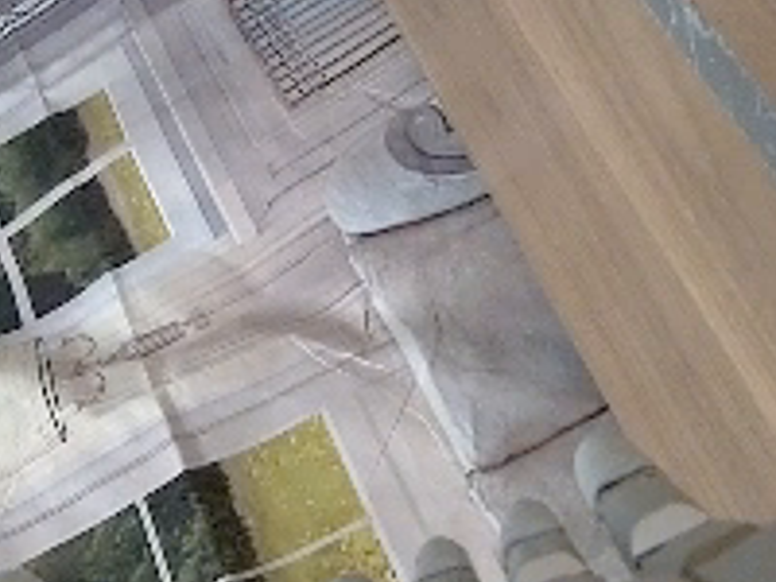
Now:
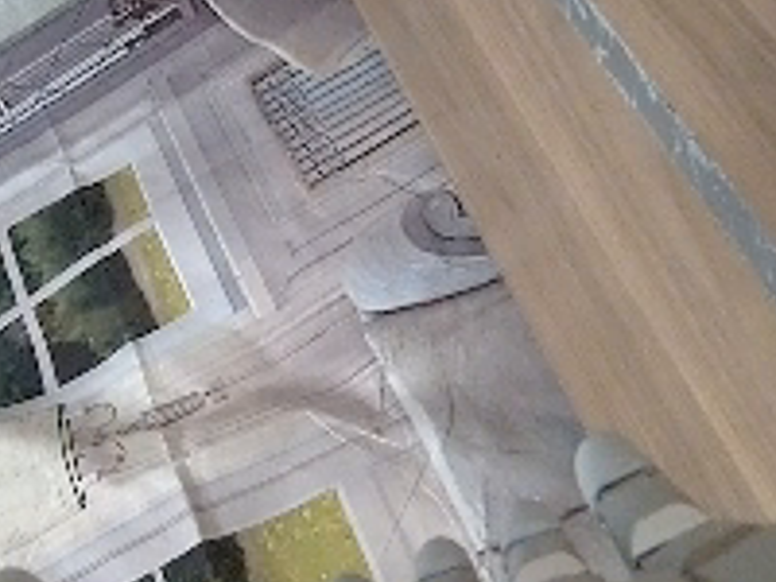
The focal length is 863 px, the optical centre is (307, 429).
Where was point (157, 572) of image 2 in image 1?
[140, 502]
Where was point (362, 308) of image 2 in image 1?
[346, 230]
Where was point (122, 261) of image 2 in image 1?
[97, 189]
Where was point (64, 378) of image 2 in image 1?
[40, 310]
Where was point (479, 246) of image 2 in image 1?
[465, 163]
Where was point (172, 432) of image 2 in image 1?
[153, 362]
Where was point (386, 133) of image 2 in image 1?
[369, 48]
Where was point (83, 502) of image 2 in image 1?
[64, 434]
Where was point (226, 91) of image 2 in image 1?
[201, 9]
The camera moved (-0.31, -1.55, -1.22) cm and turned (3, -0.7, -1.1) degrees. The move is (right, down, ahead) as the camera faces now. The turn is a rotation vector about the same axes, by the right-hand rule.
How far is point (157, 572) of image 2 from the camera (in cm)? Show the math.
Same point in image 1: (140, 502)
Lens distortion: small, but non-square pixels can throw off triangulation
Estimated depth ≈ 54.7 cm
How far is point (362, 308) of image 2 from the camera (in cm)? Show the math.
Same point in image 1: (346, 230)
Lens distortion: small, but non-square pixels can throw off triangulation
Estimated depth ≈ 62.3 cm
